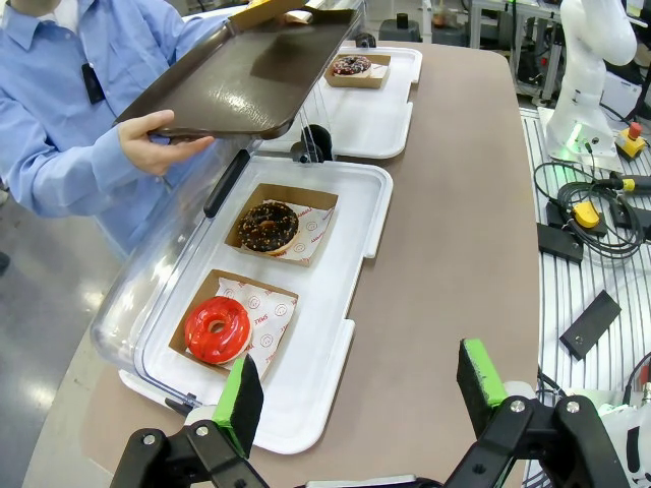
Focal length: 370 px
### Work out how far the surface at <491, 96> is from the surface at <81, 282>. I need it in centimetres. Roughly is fine. Answer in JSON.
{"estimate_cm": 204}

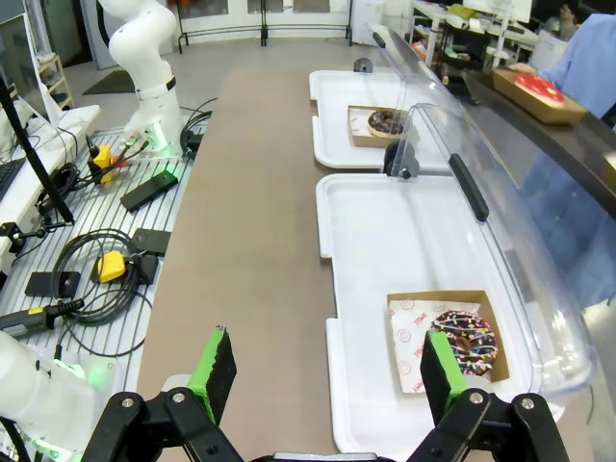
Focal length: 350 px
### Work out how far the surface at <256, 440> is from the surface at <494, 211>. I need it in centimetres. Roughly is fine. Answer in JSON.
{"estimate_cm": 35}

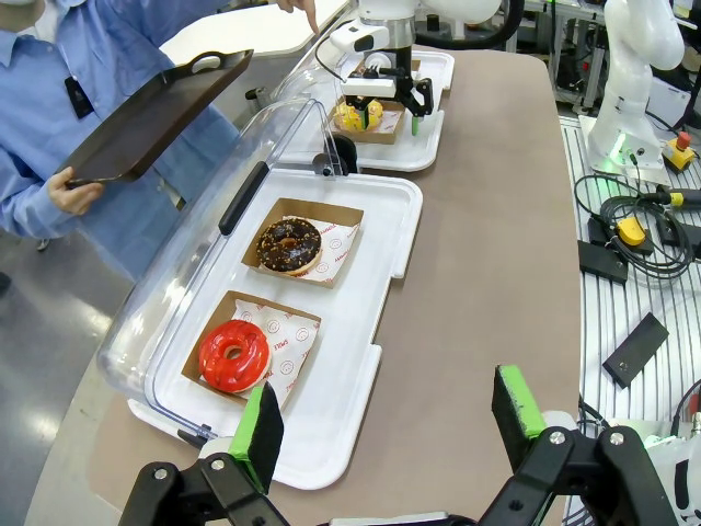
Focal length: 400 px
### Work out how far the surface at <572, 408> is from the surface at <66, 187>. I need it in centimetres. Roughly is fine. Answer in JSON.
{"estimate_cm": 76}

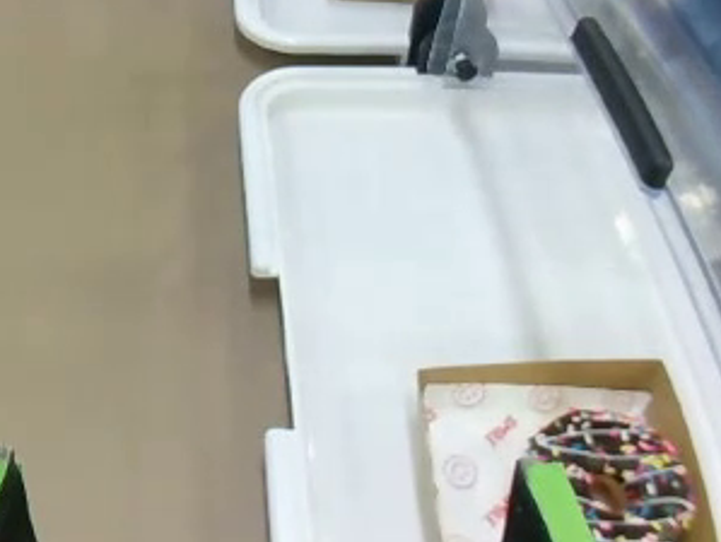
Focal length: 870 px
### Work out how far the surface at <61, 466> is from the surface at <502, 451>. I need it in centimetres. Roughly is fine. Answer in JSON.
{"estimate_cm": 23}

